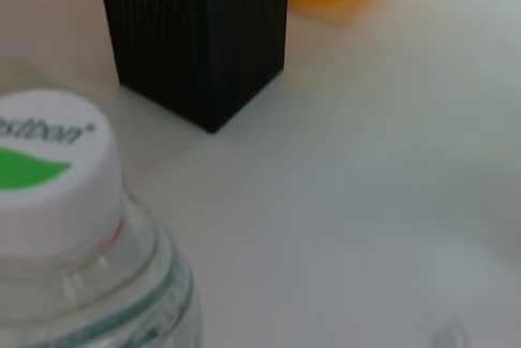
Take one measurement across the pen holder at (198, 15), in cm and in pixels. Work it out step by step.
True size: about 9.7 cm
Edge pixels: (104, 1), (287, 12)
Apparent size = sqrt((287 - 104)^2 + (12 - 1)^2) = 183 px
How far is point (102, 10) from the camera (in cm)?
43.7
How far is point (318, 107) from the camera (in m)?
0.39
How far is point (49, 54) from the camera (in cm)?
40.0
